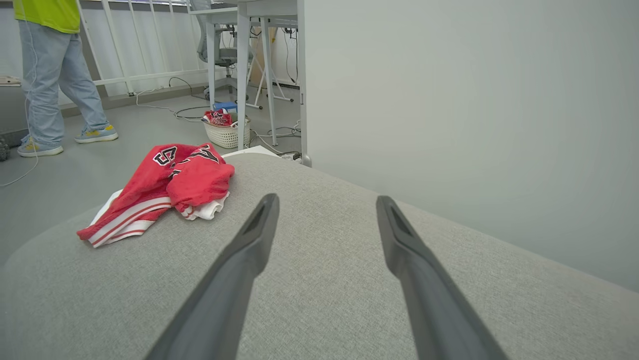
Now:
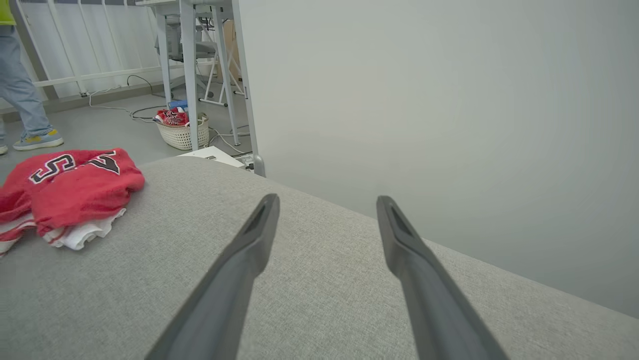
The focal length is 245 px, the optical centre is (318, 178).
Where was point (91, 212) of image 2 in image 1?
[215, 194]
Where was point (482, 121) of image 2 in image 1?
[527, 131]
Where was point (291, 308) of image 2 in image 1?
[383, 268]
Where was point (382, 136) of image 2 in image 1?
[431, 141]
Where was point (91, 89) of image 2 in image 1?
[137, 89]
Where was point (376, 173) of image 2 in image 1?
[422, 174]
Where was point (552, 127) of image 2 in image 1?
[590, 138]
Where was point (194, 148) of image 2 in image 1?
[241, 146]
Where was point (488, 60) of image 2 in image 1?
[535, 79]
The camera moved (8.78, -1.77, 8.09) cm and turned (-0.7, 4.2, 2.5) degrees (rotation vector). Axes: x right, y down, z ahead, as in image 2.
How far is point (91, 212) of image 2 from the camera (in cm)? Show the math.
Match in image 1: (215, 194)
Lens distortion: too large to triangulate
Depth by eye ~ 28.9 cm
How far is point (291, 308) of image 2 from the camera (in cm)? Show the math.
Match in image 1: (383, 268)
Lens distortion: small
With the camera's turn undone = (383, 268) rotated by (0.7, -4.2, -2.5) degrees = (368, 261)
Disparity in x = 368 - 291 = 77 px
Pixels from centre = 368 - 318 = 50 px
Depth = (focal length * move right - pixels from centre * move ahead) / disparity = (245 * 8.78 - 50 * 8.09) / 77 = (2151.1 - 404.5) / 77 = 1746.6 / 77 = 22.7 cm
